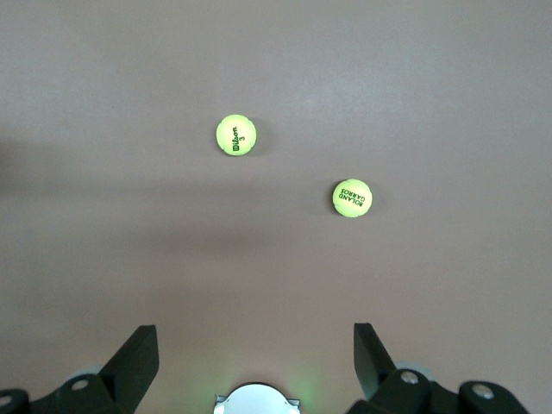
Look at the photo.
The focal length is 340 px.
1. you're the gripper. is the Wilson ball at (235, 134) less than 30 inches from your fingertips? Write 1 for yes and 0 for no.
1
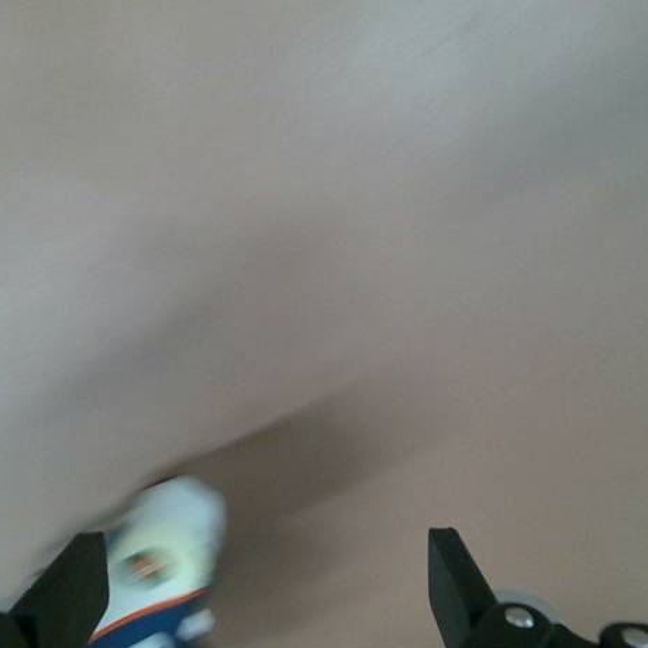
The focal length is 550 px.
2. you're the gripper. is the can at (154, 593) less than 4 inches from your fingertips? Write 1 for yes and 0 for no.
0
